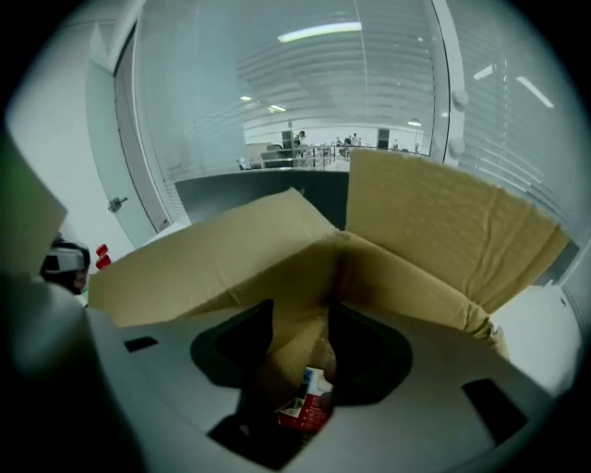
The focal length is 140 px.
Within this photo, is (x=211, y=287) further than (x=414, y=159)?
Yes

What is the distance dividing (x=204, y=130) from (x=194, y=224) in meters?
0.475

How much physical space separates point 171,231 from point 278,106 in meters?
0.813

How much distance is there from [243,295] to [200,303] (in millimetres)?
40

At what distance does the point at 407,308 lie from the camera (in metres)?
0.115

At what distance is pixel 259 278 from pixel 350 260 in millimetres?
105

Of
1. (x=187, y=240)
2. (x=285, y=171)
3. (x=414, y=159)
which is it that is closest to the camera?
(x=414, y=159)

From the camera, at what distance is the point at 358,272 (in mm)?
153

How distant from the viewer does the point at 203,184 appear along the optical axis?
0.397 m

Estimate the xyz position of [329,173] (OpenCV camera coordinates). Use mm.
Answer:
(61, -111, 249)

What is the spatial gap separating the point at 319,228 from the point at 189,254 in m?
0.139

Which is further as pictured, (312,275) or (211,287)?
(312,275)

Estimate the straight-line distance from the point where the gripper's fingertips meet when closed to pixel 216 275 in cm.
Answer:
6.5

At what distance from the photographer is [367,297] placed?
156mm

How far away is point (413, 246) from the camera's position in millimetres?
96

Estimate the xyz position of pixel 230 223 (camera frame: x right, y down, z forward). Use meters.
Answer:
(-0.075, -0.010, 0.147)

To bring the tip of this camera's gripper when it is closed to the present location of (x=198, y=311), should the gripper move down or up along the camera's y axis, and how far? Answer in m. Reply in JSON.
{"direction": "down", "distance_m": 0.021}

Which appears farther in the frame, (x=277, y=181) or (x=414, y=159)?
(x=277, y=181)

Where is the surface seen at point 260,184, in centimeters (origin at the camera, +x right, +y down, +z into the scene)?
(-8.6, -11.4, 31.8)

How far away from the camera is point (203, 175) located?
48.7 cm

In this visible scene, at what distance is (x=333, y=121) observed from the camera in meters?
0.251

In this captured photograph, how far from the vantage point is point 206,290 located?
0.323ft

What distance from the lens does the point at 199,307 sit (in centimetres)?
10.1

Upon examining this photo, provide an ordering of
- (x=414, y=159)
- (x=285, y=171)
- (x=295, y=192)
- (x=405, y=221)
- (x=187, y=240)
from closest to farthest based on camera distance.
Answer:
(x=414, y=159) < (x=405, y=221) < (x=187, y=240) < (x=295, y=192) < (x=285, y=171)

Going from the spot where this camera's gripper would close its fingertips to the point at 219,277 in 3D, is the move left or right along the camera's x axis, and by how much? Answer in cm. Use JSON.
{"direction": "left", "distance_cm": 6.0}

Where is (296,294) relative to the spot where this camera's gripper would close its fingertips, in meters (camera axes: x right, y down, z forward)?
(0.007, 0.014, 0.035)

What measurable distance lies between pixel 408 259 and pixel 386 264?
0.075 feet
